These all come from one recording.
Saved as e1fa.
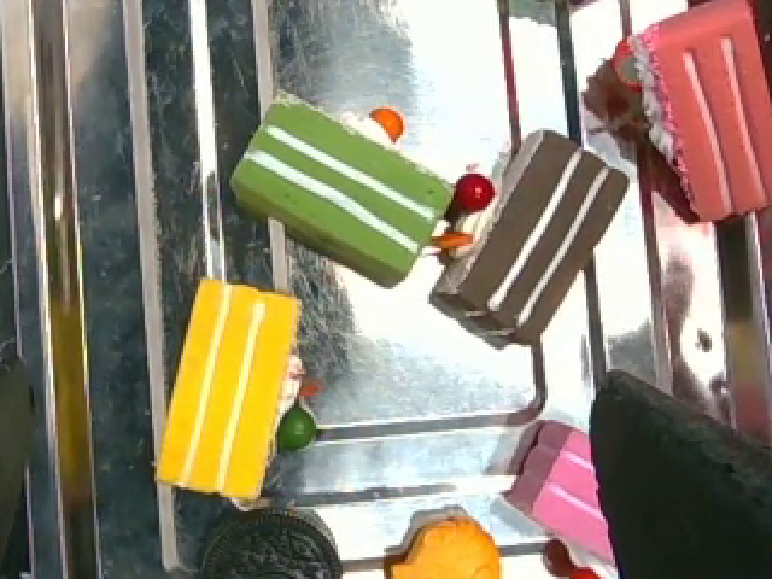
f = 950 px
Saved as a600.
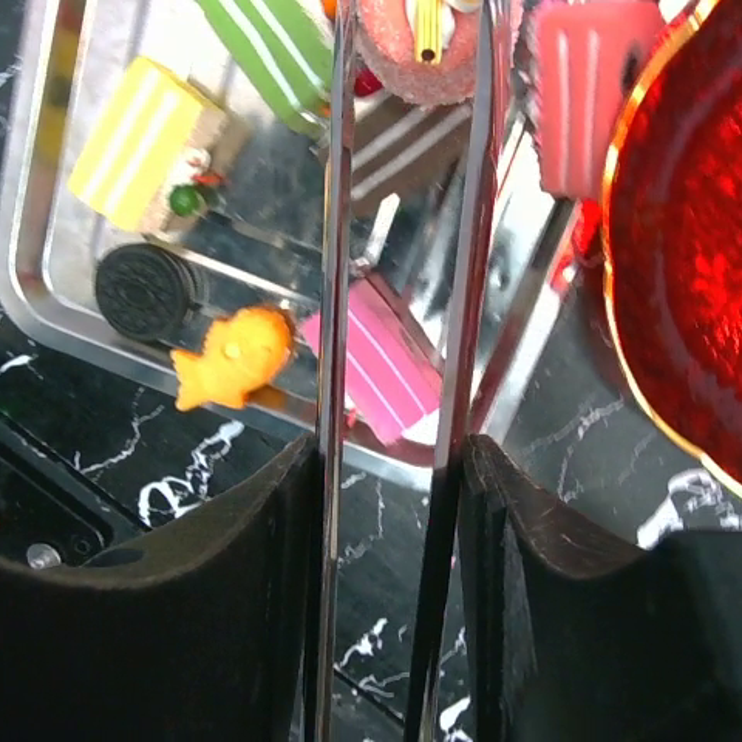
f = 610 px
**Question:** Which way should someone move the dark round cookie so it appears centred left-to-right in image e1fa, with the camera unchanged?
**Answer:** right

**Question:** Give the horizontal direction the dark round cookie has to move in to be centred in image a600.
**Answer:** right

